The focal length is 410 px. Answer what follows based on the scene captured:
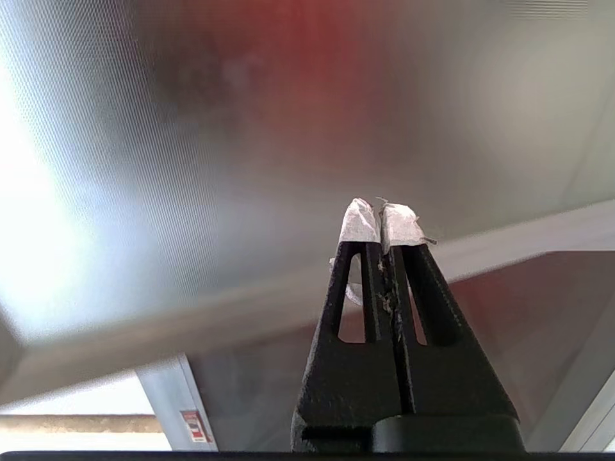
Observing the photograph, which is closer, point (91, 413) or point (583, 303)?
point (583, 303)

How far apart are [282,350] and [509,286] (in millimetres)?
261

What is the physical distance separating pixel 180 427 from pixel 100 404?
51.0 cm

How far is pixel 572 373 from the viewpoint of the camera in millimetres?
499

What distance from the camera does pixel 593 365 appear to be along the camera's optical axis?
0.49 m

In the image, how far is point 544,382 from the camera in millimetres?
515

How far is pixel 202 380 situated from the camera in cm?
52.0

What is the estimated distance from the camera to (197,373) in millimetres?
513

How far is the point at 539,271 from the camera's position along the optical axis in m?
0.39

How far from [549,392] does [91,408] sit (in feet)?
3.18

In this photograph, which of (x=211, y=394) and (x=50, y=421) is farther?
(x=50, y=421)

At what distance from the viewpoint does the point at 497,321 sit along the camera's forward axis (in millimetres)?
442

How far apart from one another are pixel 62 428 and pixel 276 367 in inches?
30.90

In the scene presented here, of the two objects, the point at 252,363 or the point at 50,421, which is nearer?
the point at 252,363

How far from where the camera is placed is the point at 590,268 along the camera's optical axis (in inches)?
15.14

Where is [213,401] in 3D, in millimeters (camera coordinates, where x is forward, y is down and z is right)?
(549, 224, -122)

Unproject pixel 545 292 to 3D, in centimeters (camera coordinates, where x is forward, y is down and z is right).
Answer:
(40.9, 6.6, 24.9)
